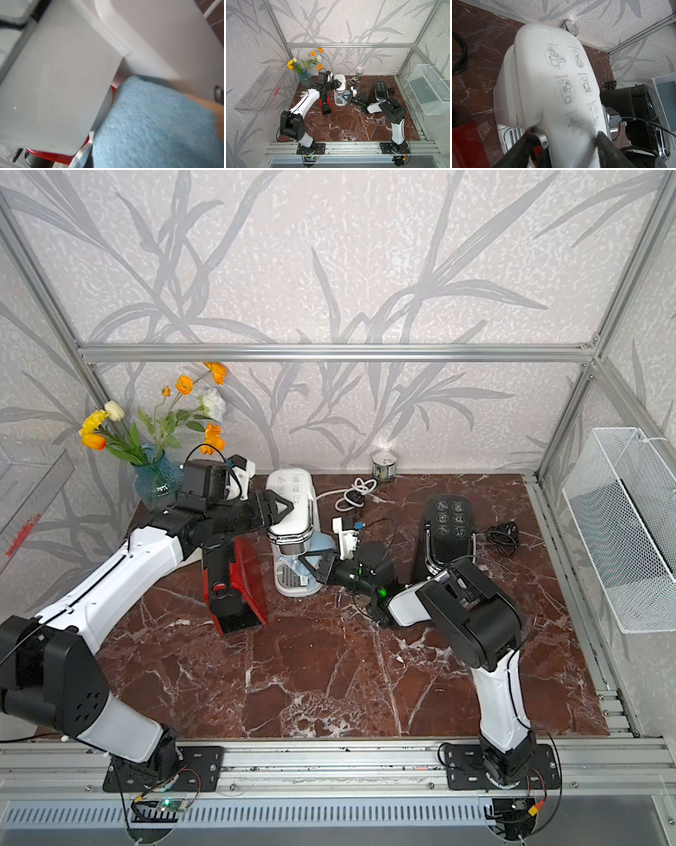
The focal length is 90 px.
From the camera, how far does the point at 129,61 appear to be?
0.228 ft

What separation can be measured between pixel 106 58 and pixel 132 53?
17mm

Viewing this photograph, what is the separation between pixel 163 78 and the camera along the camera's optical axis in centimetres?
7.1

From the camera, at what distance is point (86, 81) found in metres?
0.060

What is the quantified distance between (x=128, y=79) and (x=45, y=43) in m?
0.057

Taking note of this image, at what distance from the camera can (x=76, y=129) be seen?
0.063 m

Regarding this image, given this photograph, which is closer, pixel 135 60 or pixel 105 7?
pixel 105 7

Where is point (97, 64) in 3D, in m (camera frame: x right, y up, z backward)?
(-0.009, 0.012, -0.061)

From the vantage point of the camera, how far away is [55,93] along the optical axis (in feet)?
0.177

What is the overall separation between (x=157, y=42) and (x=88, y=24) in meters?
0.041

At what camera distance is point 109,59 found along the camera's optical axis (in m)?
0.063

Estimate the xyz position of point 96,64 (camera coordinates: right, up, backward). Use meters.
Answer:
(-0.010, 0.012, -0.061)

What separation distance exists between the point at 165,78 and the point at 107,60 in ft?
0.141

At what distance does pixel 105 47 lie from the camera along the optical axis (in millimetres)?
61

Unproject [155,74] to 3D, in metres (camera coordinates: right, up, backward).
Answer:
(0.031, 0.006, -0.070)

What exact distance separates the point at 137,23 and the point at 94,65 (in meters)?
0.032

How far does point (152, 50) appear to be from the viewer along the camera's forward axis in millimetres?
57

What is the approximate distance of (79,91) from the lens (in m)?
0.059
